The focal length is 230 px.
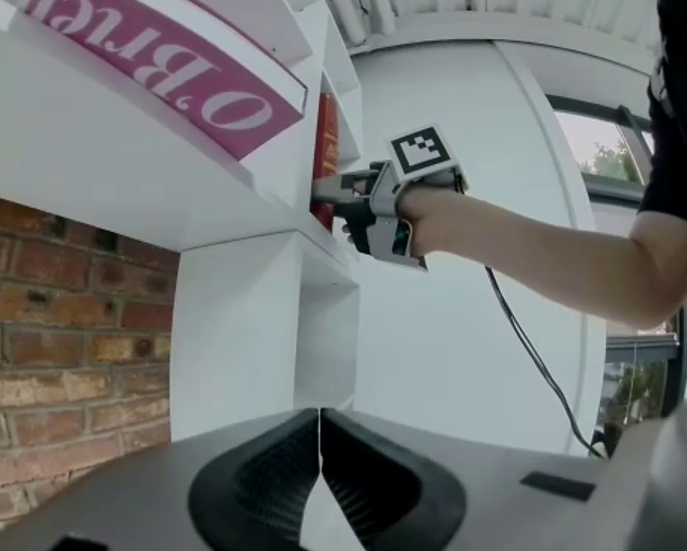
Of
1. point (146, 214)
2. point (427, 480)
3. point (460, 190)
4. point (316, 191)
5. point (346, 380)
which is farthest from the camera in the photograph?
point (346, 380)

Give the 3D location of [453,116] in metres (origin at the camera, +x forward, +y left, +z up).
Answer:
(0.887, -0.502, 0.712)

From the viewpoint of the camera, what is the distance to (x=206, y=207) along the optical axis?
184 millimetres

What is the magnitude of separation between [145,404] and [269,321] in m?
0.326

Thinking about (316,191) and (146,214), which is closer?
(146,214)

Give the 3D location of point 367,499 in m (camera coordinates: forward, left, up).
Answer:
(0.063, -0.012, -0.084)

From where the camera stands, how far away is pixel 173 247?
0.296m

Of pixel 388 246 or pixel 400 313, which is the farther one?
pixel 400 313

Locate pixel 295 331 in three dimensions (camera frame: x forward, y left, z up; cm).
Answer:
(23.0, 5.0, -6.0)

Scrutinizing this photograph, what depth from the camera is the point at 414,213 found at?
0.829ft

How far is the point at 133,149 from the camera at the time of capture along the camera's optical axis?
9.9cm

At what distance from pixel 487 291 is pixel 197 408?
0.858 m

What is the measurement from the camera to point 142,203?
16.4 centimetres

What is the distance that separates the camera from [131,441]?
0.228m

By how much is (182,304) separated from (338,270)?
0.249 metres

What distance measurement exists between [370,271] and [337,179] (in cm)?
58.9

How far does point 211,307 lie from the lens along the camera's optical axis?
0.851 ft

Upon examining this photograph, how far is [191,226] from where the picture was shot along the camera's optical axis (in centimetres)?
22.4

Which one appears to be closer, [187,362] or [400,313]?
[187,362]

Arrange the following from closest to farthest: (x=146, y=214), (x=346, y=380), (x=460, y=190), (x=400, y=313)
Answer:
(x=146, y=214), (x=460, y=190), (x=346, y=380), (x=400, y=313)

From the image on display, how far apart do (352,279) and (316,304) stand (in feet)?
0.377

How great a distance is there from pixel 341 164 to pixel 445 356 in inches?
26.48

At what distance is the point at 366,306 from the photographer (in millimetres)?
832
